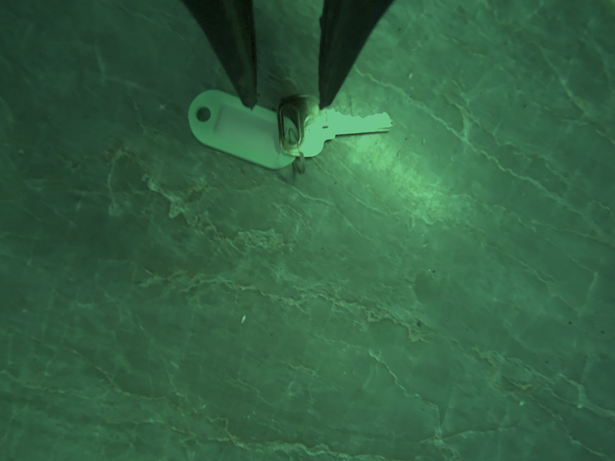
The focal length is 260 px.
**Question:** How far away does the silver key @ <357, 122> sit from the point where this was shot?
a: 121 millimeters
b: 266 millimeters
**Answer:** a

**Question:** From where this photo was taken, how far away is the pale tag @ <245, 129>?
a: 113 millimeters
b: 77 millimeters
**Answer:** a

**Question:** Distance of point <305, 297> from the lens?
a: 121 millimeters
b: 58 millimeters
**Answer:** a

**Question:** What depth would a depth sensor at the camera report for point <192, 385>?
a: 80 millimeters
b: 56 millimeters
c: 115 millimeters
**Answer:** c

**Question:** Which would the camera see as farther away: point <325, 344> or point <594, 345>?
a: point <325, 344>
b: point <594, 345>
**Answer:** b

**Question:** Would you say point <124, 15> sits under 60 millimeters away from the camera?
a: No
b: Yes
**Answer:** a

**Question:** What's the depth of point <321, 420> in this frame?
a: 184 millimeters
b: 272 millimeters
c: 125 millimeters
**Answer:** c

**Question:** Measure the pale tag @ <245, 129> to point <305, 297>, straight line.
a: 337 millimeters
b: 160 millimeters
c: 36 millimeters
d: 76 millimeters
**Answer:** d

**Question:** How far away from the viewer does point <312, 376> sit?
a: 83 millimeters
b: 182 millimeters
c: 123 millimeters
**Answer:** c

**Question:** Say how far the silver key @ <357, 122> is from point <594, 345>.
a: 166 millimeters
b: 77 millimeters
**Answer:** a

